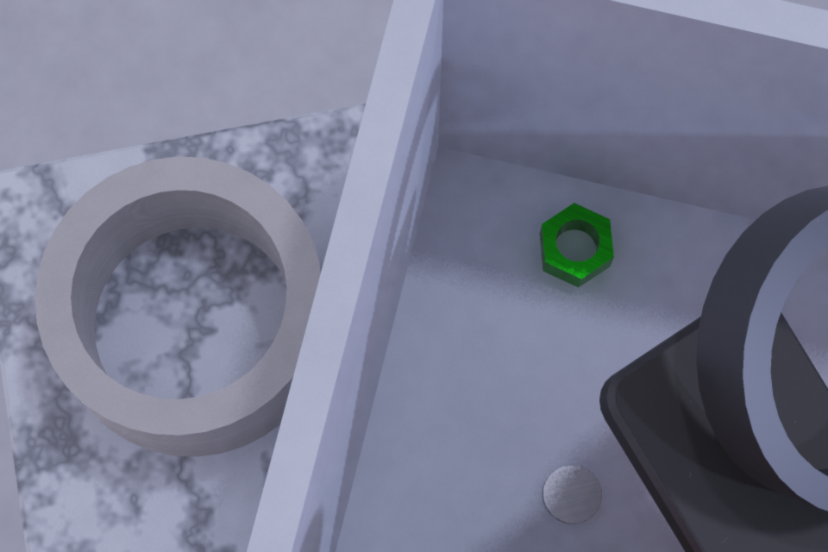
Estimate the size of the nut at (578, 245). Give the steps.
True size ≈ 2.9 cm
Opposite edges: (541, 229), (612, 261)
Size in pixels = √((612 - 541)² + (261 - 229)²) = 78 px
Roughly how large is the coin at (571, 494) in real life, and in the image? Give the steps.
True size ≈ 2.1 cm
Opposite edges: (542, 494), (601, 494)
Size in pixels = 601 - 542 = 59 px
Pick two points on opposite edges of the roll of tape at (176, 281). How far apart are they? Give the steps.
True size ≈ 10.5 cm
Opposite edges: (134, 443), (209, 160)
Size in pixels = √((209 - 134)² + (443 - 160)²) = 293 px
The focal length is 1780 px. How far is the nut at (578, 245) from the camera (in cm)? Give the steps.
Distance = focal length × true size / size in pixels = 1780 × 2.9 / 78 = 66.2 cm
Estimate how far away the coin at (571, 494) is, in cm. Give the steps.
Distance = focal length × true size / size in pixels = 1780 × 2.1 / 59 = 63.4 cm
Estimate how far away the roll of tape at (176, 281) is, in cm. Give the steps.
Distance = focal length × true size / size in pixels = 1780 × 10.5 / 293 = 63.8 cm
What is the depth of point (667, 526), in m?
0.65
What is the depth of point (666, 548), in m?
0.65
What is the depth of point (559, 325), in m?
0.67
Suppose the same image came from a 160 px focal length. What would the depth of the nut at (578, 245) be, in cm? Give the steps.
Distance = focal length × true size / size in pixels = 160 × 2.9 / 78 = 5.9 cm
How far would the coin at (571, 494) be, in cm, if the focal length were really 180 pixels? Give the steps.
Distance = focal length × true size / size in pixels = 180 × 2.1 / 59 = 6.4 cm
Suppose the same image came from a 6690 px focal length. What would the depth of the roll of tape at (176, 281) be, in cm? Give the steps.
Distance = focal length × true size / size in pixels = 6690 × 10.5 / 293 = 239.7 cm
